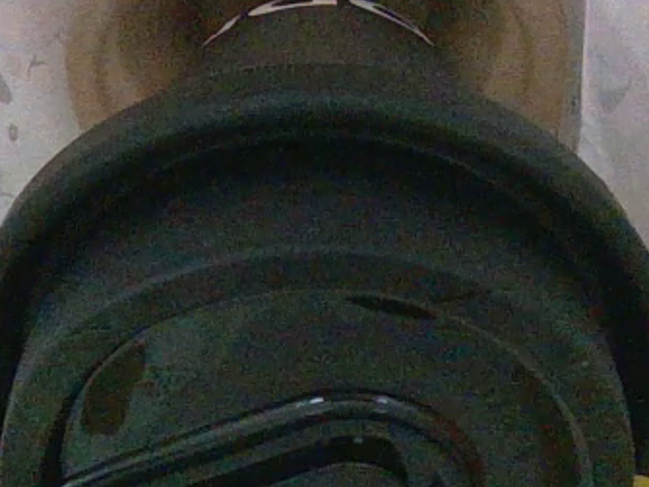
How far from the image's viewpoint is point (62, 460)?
7.8cm

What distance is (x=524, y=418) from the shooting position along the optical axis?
0.08 meters

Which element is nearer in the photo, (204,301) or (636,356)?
(204,301)

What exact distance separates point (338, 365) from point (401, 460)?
13 mm

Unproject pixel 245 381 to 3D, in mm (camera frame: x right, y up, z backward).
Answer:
(-8, -13, -73)

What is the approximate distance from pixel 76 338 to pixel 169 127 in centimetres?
2.2

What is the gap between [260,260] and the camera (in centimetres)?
6.6

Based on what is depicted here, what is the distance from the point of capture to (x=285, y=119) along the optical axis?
0.239 feet

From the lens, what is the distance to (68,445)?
7.7 centimetres

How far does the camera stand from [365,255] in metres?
0.07

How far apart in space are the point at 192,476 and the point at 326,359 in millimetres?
19

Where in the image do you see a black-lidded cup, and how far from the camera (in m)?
(322, 394), 0.074 m

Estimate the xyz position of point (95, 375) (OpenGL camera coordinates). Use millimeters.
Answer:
(-22, -13, -73)

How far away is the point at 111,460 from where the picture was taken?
77mm

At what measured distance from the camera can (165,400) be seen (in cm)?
7.5
